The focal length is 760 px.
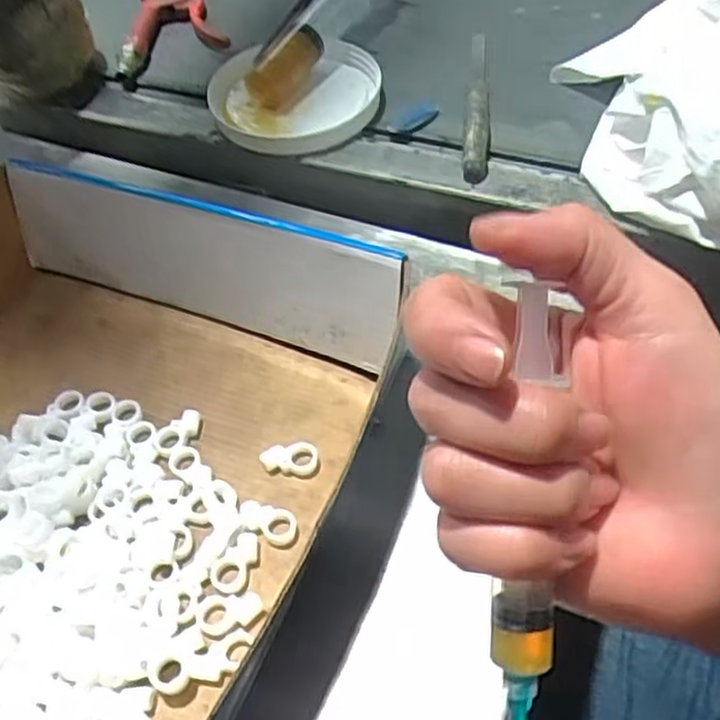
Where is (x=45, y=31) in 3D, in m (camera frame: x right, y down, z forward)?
(-0.240, -0.250, 0.579)

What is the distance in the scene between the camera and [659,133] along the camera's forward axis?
0.473 m

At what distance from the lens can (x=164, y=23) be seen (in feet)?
2.259

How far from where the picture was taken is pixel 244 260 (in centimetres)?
44.7

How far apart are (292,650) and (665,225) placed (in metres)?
0.329

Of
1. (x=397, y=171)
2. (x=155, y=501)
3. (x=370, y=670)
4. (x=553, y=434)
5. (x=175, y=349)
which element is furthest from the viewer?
(x=397, y=171)

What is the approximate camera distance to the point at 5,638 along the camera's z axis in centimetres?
34.9

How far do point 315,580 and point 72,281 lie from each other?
0.274 m

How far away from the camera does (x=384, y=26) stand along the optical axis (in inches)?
26.37

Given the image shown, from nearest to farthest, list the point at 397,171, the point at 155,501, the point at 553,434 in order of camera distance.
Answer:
the point at 553,434
the point at 155,501
the point at 397,171

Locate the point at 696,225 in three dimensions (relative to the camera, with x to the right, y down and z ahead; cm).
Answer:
(20.3, -8.1, 45.8)

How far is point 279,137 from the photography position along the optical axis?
546 mm

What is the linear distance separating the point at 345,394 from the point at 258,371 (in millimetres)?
57

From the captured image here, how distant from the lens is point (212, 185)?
59.4cm

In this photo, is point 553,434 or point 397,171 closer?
point 553,434

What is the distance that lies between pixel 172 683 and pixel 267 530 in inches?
3.29

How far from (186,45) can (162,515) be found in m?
0.469

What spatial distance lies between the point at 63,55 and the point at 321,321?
34.7 centimetres

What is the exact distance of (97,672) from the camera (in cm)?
33.9

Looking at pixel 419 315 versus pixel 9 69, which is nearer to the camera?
pixel 419 315

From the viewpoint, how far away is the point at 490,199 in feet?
1.688

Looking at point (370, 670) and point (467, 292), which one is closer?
point (467, 292)

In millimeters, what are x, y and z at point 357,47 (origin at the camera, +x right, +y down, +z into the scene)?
(-2, -251, 611)
